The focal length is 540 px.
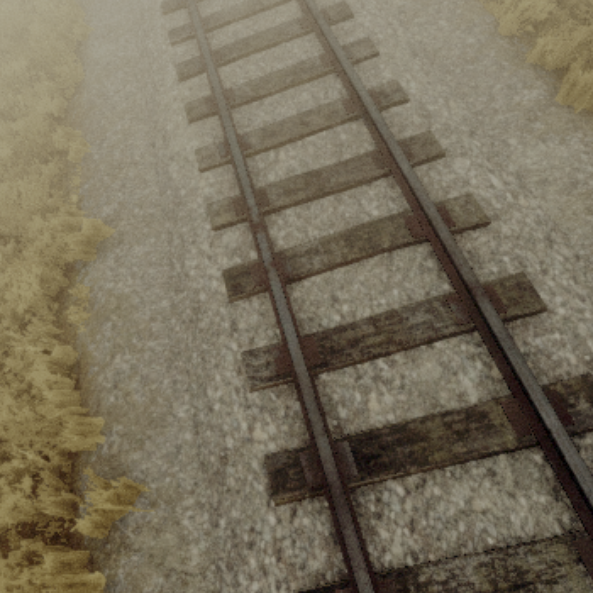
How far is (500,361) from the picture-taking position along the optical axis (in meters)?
4.52

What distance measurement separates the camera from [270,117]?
23.2 feet

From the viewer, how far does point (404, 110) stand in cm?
670

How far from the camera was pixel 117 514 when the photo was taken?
14.0ft

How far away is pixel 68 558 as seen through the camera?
166 inches

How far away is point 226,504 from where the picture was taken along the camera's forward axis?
418 cm

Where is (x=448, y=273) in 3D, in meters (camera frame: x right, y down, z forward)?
(1.28, -0.16, 5.12)

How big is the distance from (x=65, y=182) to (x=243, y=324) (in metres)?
4.51

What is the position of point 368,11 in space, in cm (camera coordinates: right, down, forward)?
(87, -379, 813)

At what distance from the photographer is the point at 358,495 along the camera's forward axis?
4.06 m

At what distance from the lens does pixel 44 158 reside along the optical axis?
8681mm

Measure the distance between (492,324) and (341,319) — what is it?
1.22 meters

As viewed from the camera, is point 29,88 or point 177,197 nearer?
point 177,197

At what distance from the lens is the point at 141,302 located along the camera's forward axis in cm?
574

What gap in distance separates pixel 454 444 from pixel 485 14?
6166 millimetres

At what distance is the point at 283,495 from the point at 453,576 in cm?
125

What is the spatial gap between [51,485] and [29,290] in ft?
7.99

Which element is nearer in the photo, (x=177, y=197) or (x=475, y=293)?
(x=475, y=293)

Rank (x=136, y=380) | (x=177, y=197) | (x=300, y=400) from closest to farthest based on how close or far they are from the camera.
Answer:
(x=300, y=400) → (x=136, y=380) → (x=177, y=197)

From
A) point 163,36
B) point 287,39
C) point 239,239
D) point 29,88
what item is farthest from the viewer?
point 29,88

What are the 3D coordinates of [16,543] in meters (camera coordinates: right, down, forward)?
(-2.66, 2.35, 4.57)

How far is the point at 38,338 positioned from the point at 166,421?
2.50m
